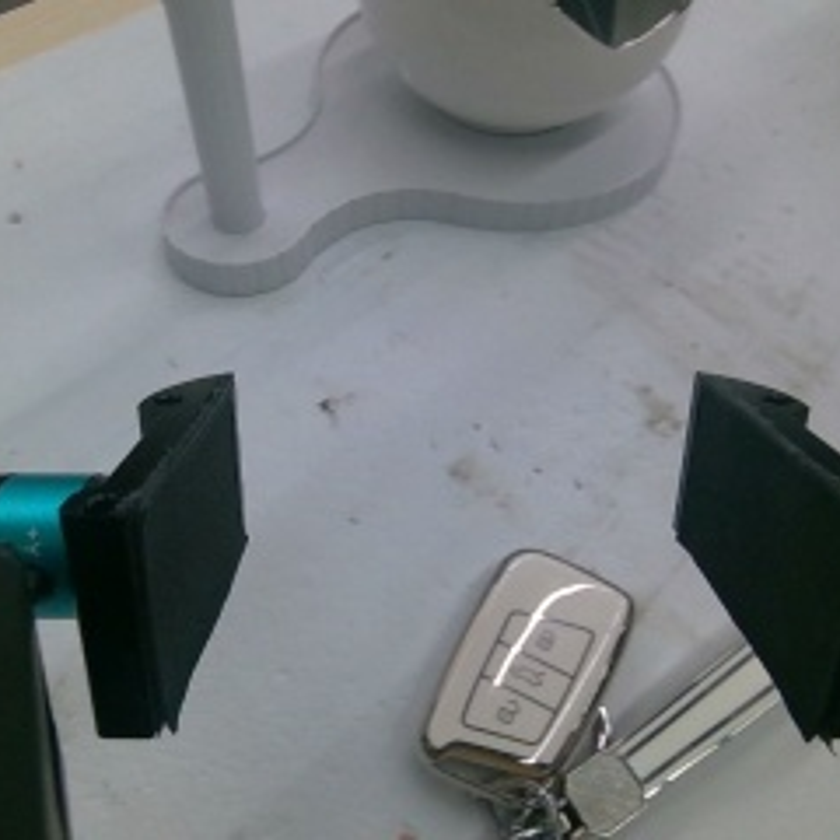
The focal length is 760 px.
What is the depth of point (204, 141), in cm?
25.4
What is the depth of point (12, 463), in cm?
23.9
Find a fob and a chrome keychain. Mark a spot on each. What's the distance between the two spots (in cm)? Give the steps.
Fob: pixel (537, 652), depth: about 19.8 cm
Chrome keychain: pixel (568, 789), depth: about 18.1 cm
Offset across the image: about 2.8 cm
Depth offset = 19.8 - 18.1 = 1.7 cm
Total distance = sqrt(offset across the image^2 + depth offset^2) = sqrt(2.8^2 + 1.7^2) = 3.3 cm
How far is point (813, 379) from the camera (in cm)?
27.8
